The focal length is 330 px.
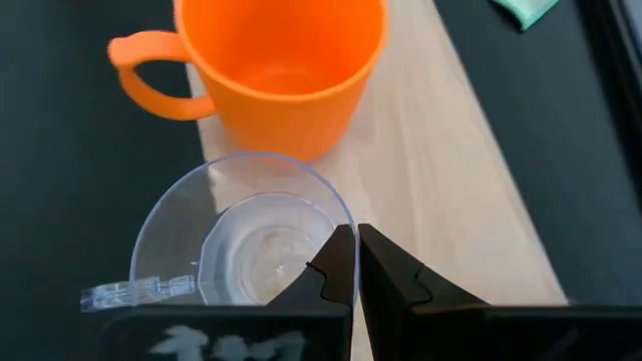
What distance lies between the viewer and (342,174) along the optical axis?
220 millimetres

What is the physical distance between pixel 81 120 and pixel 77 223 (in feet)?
0.27

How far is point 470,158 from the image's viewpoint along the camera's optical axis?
0.776ft

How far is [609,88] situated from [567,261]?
189 mm

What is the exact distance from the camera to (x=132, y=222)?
9.23 inches

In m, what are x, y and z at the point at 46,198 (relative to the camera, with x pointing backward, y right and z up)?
(-0.232, -0.200, -0.011)

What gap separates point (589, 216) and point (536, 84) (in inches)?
5.22

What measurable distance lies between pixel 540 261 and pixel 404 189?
10.4 cm

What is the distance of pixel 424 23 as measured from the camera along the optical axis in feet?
0.87

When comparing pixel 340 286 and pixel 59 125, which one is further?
pixel 59 125

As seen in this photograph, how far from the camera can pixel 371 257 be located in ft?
0.27

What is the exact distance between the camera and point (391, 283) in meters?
0.07

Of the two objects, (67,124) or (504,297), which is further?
(67,124)

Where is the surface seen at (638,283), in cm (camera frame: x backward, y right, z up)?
(-26.9, 26.5, -8.4)

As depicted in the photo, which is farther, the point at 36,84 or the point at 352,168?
the point at 36,84

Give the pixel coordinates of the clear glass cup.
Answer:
(241, 250)

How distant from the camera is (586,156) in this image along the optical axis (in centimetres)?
29.9

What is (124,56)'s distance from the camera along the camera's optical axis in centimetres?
13.5
